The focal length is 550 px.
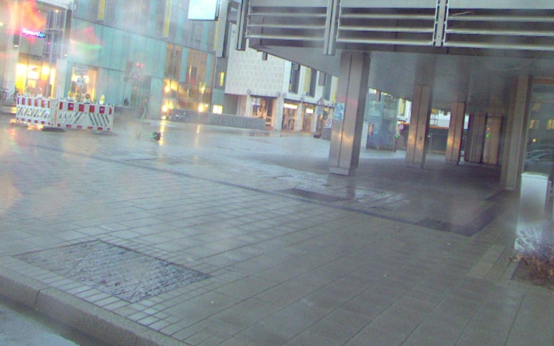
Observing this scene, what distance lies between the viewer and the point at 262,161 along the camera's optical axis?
1586 cm

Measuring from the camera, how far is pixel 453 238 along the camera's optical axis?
7.81m

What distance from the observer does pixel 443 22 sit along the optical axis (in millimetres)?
11467

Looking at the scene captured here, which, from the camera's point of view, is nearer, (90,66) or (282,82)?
(90,66)

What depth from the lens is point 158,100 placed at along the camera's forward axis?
68.6 m

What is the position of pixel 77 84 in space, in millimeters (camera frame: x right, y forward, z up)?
(-7864, 21484, 3365)

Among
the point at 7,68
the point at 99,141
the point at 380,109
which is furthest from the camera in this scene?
the point at 7,68

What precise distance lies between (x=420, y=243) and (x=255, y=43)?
29.5ft

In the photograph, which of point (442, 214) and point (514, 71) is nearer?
point (442, 214)

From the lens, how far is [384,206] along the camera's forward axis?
996 cm

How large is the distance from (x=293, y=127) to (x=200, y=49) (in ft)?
55.8

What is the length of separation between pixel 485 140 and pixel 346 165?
23.0 meters

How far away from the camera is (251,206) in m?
8.37

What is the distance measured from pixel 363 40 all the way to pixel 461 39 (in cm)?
222

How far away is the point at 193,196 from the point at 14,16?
4689 cm

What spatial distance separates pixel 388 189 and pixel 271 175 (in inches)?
107

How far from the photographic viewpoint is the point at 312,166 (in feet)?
52.1

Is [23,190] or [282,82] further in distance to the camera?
[282,82]

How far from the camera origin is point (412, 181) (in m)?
14.7

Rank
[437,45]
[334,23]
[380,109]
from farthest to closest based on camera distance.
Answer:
[380,109] > [334,23] > [437,45]

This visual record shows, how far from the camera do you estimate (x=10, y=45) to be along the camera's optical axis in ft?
158

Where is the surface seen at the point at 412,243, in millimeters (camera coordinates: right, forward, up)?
(1749, 7178, -860)

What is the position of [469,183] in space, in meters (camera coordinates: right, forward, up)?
(5.47, 15.72, -0.28)
